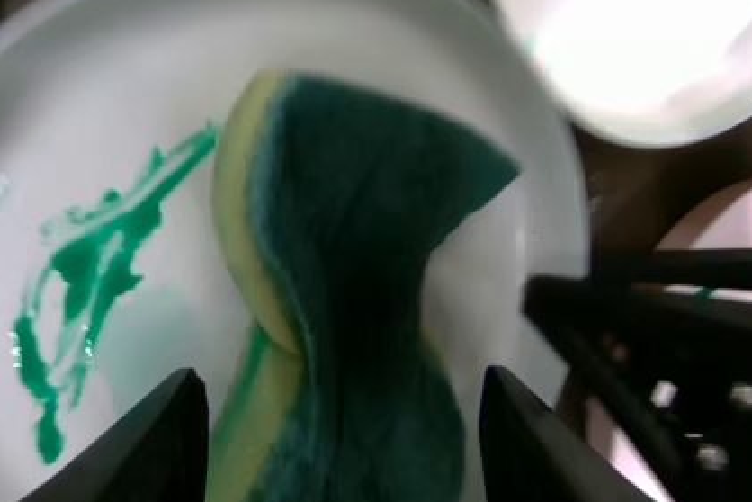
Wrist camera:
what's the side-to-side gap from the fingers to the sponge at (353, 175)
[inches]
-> Right by 0.1 inches
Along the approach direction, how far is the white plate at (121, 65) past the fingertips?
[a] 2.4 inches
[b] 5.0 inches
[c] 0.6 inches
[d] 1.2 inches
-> a
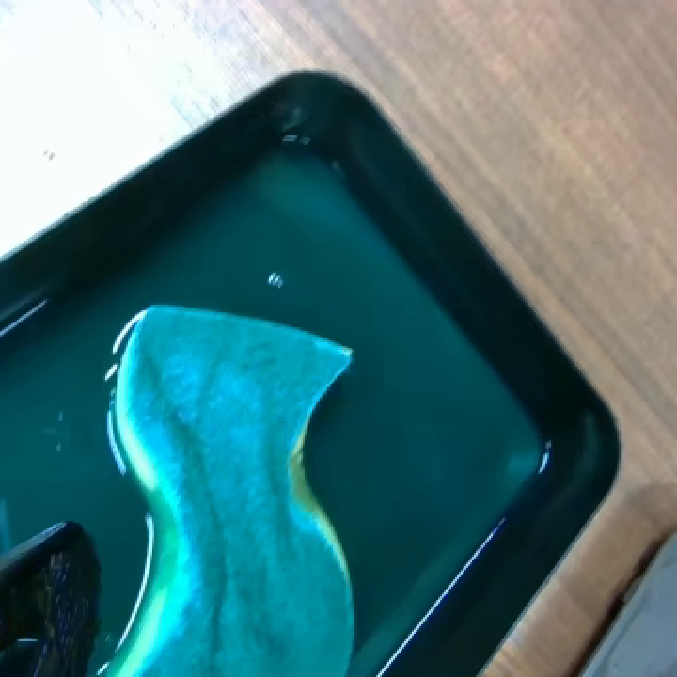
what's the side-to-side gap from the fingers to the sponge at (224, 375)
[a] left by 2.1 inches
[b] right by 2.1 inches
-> a
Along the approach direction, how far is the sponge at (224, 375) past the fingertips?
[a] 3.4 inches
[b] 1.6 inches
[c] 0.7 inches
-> a
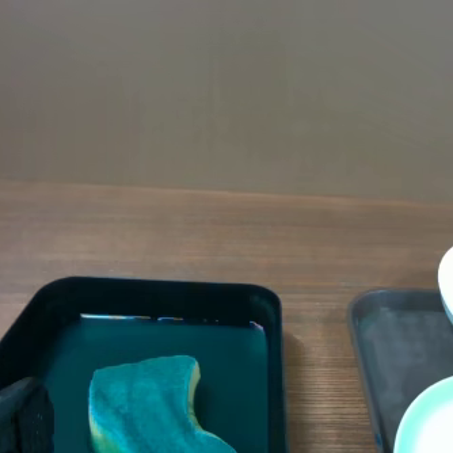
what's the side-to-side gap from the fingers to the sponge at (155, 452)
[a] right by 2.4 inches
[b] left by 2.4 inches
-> b
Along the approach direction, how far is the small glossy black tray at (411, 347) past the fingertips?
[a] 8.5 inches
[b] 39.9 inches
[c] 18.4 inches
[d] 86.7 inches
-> a
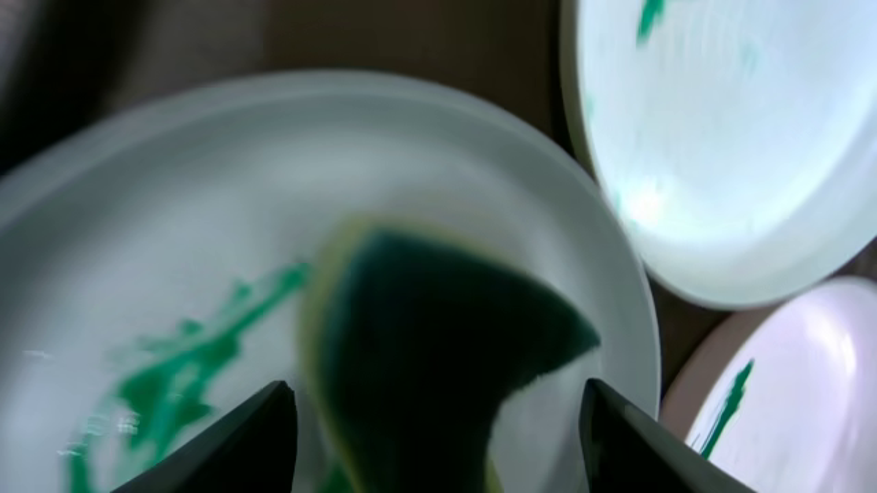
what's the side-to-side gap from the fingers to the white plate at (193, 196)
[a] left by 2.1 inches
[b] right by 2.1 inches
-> a
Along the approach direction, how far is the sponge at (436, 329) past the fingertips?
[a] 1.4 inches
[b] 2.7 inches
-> a
